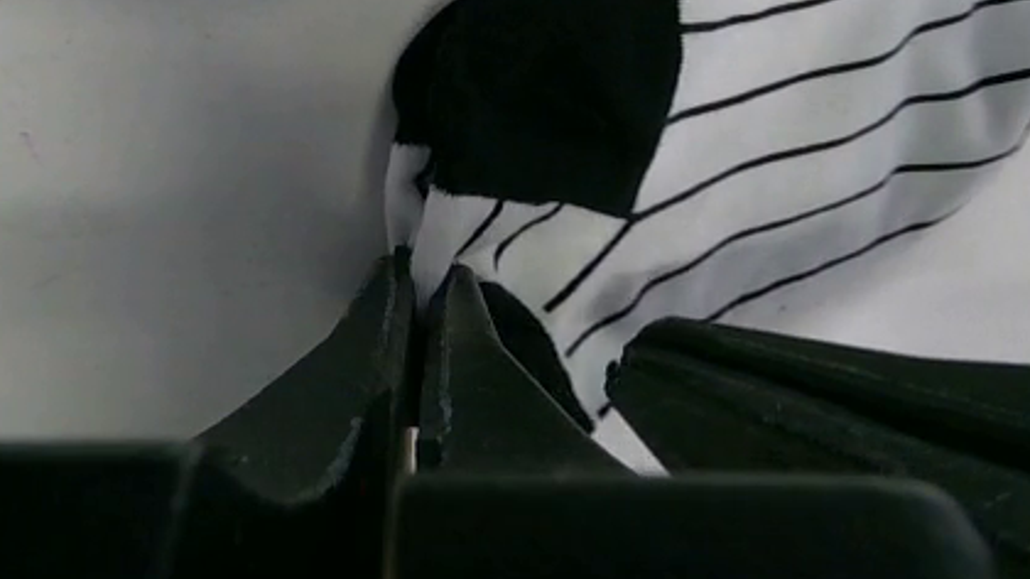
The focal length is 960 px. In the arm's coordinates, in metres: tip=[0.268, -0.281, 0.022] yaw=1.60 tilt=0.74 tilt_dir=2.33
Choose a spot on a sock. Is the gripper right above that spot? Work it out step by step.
Sock: at (633, 143)
Where the gripper would land: (394, 251)
Error right in the image ≈ 0.049 m
Error up in the image ≈ 0.009 m
Image right, in the arm's axes = (cos(yaw), sin(yaw)) = (cos(1.60), sin(1.60)) = (-0.029, 1.000)
Image up, in the arm's axes = (-sin(yaw), cos(yaw)) = (-1.000, -0.029)
Move = error right * image right + error up * image up = 0.049 * (-0.029, 1.000) + 0.009 * (-1.000, -0.029) = (-0.010, 0.049) m
Target = tip + move = (0.268, -0.281) + (-0.010, 0.049) = (0.258, -0.232) m
Distance to move = sqrt((-0.010)^2 + 0.049^2) = 0.050 m
Lined up (within 0.02 m)? 0.050 >= 0.02, so no
